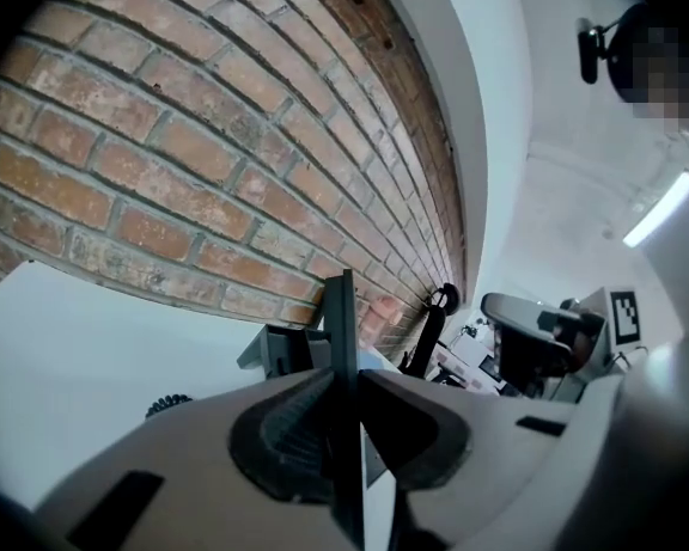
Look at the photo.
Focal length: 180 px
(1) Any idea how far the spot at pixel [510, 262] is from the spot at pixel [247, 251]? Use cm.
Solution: 339.6 cm.
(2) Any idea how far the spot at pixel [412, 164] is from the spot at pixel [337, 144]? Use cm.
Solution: 24.0 cm.
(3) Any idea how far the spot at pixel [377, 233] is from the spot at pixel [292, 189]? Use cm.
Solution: 24.7 cm.
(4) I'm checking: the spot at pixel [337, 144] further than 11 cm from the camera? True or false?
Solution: True.
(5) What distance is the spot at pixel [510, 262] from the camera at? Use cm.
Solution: 224.1 cm.
